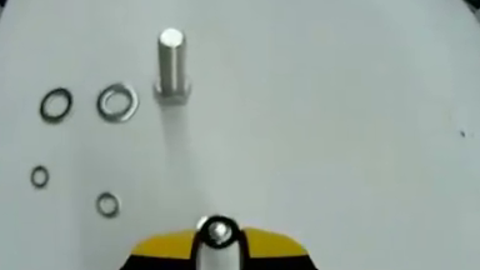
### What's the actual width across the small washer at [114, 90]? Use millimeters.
36

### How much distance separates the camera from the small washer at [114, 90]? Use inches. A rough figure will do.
9

